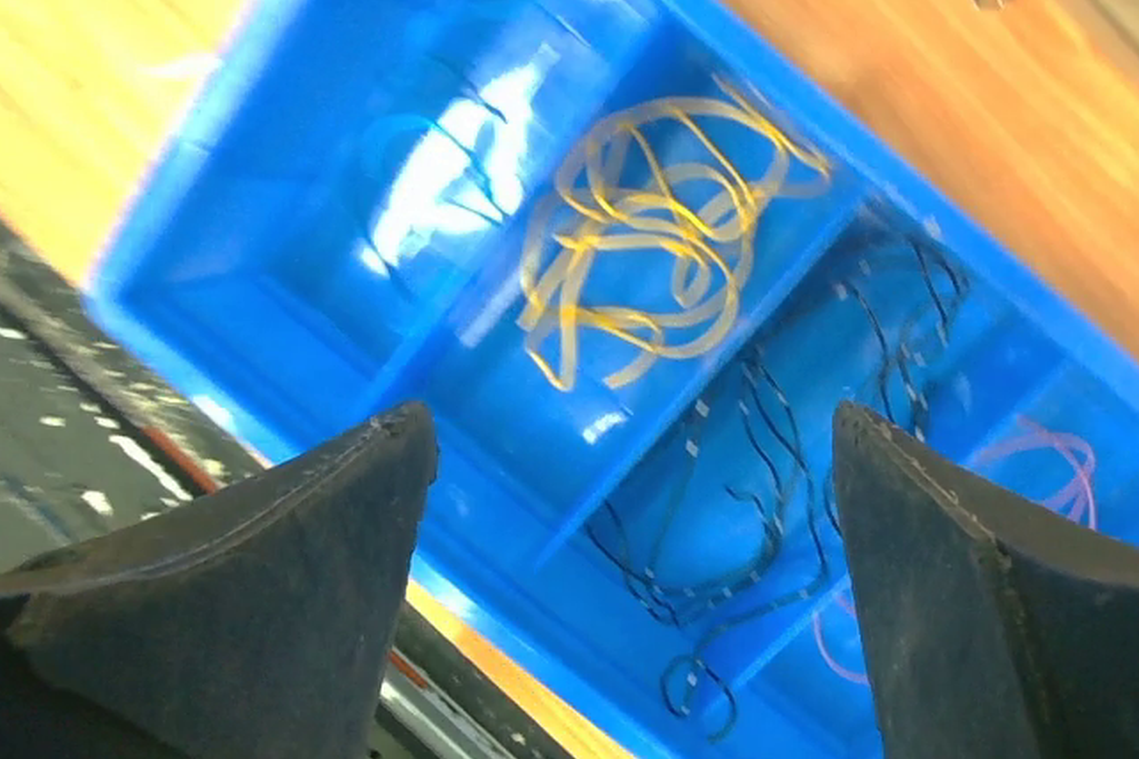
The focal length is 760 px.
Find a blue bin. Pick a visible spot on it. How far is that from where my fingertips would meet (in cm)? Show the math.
Where the fingertips would meet: at (623, 425), depth ≈ 14.9 cm
Blue bin: at (414, 222), depth ≈ 31.0 cm
Forward = object depth − fingertip depth = 31.0 − 14.9 = 16.1 cm
Right of the fingertips ≈ -9.2 cm
Down from the fingertips ≈ -6.3 cm
Straight-line distance = √(forward² + right² + down²) = √(16.1² + (-9.2)² + (-6.3)²) = 19.6 cm
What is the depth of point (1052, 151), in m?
0.280
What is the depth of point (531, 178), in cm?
30.0
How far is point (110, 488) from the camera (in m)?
0.355
